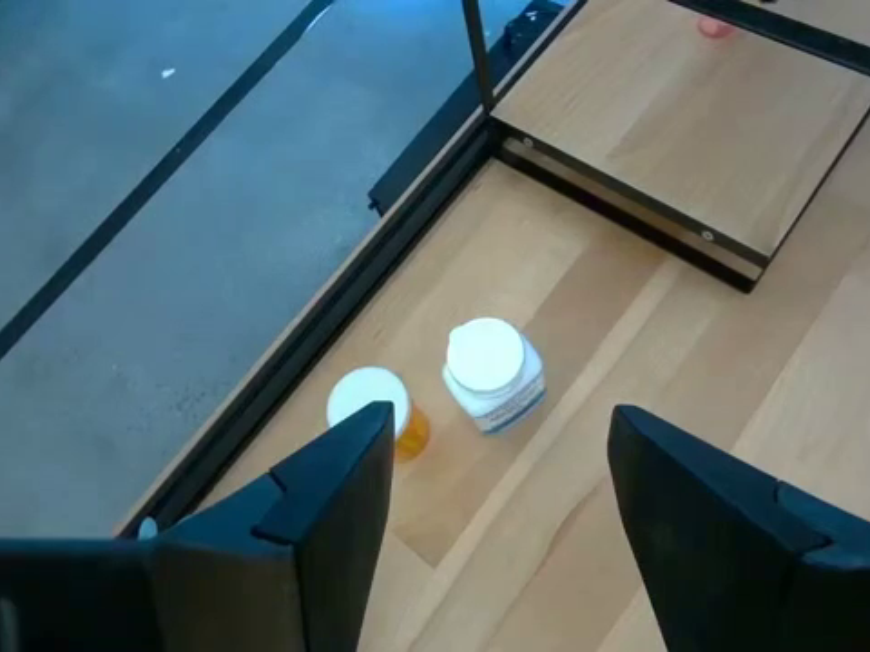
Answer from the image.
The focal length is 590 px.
TCP approach offset of the white bottle at (488, 370) (cm) = 17
the orange white-capped bottle at (356, 388) lateral displacement from the jaws (cm; positive means right) = -6
camera range to the orange white-capped bottle at (356, 388) (cm) = 32
